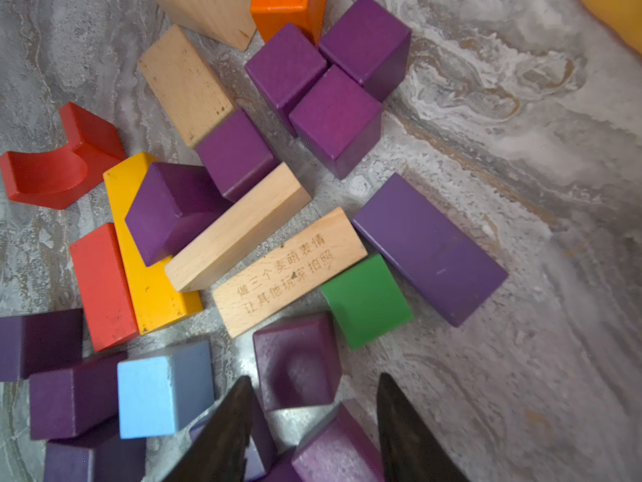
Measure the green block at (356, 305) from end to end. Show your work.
Real span ≈ 3.0 cm
Edges: (335, 317), (397, 285)
Span in the image = sqrt((397 - 335)^2 + (317 - 285)^2) = 70 px
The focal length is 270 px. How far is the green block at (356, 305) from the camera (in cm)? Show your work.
Depth = focal length * real span / span in the image = 270 * 3.0 / 70 = 11.6 cm
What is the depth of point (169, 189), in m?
0.12
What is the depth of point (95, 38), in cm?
19.3
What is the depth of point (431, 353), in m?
0.12
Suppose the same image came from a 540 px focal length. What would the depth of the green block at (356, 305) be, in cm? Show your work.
Depth = focal length * real span / span in the image = 540 * 3.0 / 70 = 23.1 cm
